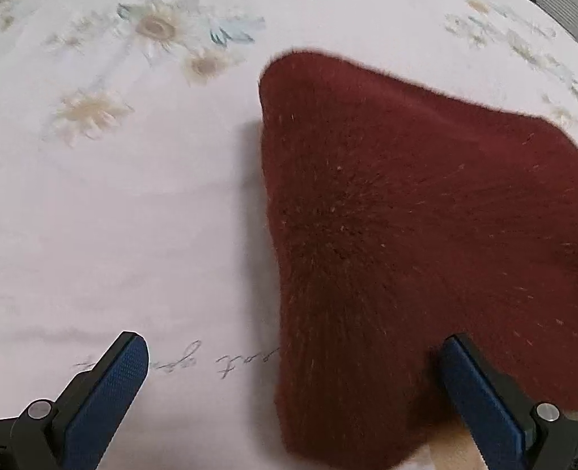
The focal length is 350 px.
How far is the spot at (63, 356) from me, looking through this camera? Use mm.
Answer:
154 mm
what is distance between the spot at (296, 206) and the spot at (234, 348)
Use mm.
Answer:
83 mm
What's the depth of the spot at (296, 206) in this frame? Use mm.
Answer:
144 mm
